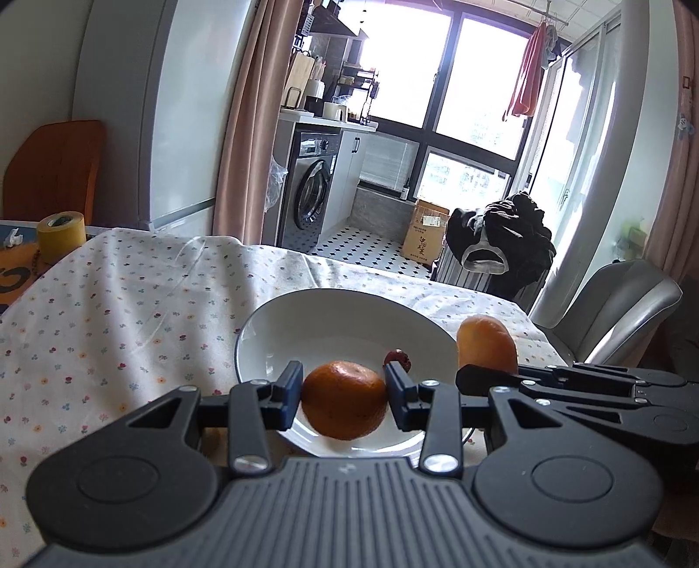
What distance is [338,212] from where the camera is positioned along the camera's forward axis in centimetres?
248.7

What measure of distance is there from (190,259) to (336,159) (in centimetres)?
183.3

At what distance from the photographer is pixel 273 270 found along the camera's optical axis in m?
0.422

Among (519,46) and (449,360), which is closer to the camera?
(449,360)

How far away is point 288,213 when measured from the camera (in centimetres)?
167.0

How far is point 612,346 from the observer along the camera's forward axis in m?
0.692

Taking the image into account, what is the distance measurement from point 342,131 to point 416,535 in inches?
85.64

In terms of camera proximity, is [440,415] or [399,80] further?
[399,80]

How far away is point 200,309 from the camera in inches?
12.36

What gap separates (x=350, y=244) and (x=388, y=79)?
150.5cm

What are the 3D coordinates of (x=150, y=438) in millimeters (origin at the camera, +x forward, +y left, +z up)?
(60, 46, -34)

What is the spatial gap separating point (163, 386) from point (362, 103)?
2728 mm

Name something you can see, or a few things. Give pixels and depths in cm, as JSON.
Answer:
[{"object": "flowered tablecloth", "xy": [130, 315], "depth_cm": 27.4}, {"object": "plate", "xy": [271, 326], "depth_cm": 28.0}]

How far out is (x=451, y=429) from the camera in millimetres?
72

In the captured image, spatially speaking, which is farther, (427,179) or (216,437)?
(427,179)

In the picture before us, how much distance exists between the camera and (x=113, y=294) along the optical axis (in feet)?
0.930

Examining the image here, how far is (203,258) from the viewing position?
0.410m

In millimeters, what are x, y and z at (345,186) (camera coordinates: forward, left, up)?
(2415, 4, 808)
